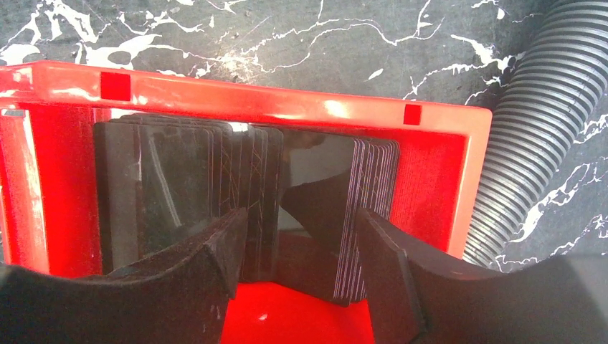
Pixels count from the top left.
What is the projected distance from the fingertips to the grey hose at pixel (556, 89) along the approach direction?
2.5 in
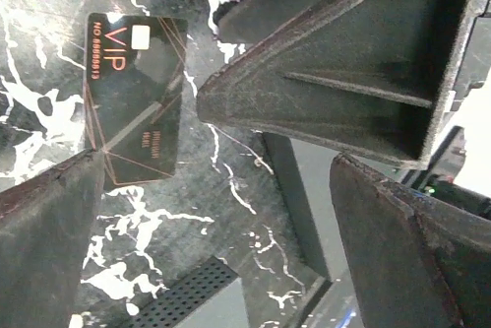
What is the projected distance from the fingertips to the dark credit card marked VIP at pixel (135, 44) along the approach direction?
2.7 in
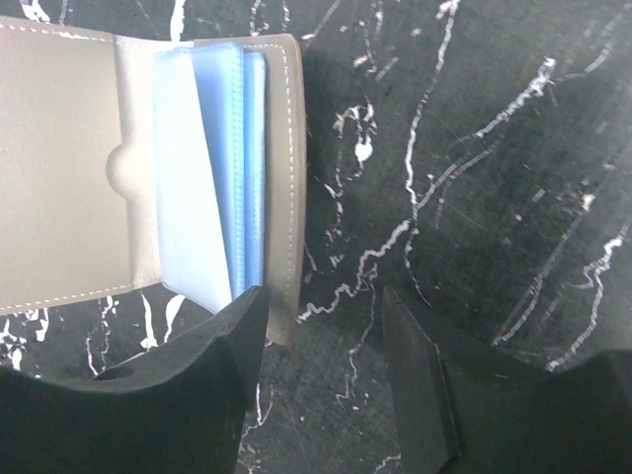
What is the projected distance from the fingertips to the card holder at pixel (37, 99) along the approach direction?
2.0 in
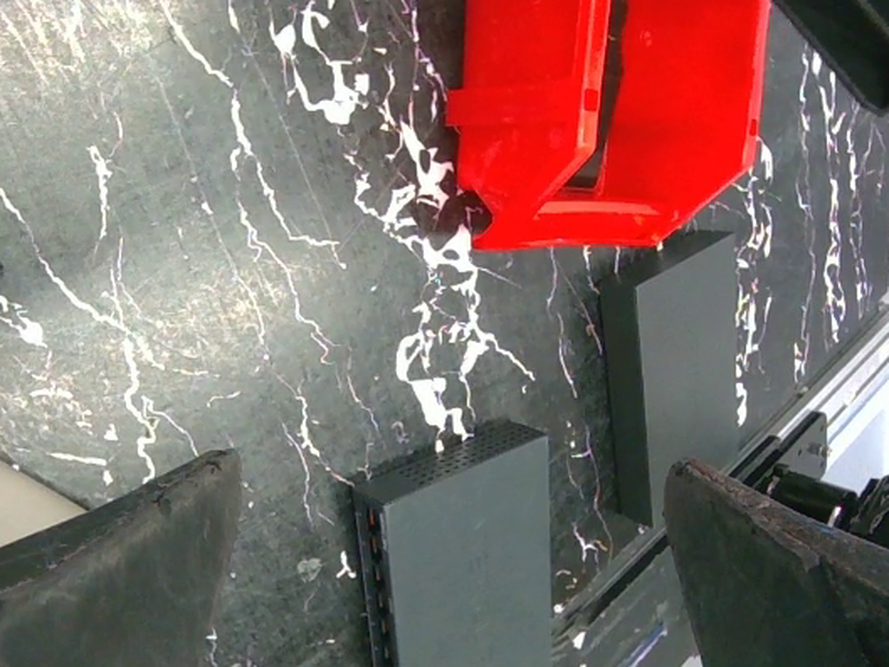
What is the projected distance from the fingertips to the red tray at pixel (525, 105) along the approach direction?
6.8 in
